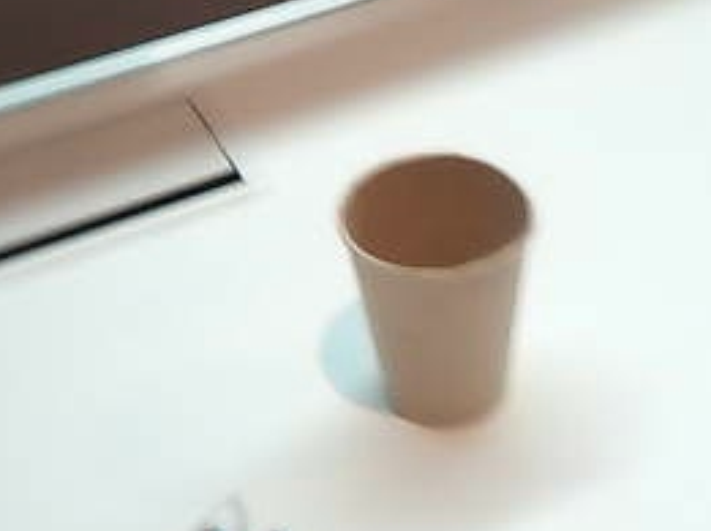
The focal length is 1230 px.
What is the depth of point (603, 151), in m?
0.644
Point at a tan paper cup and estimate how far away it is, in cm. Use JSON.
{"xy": [434, 224], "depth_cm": 50.5}
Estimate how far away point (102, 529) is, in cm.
47.4
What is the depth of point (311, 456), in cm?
49.4
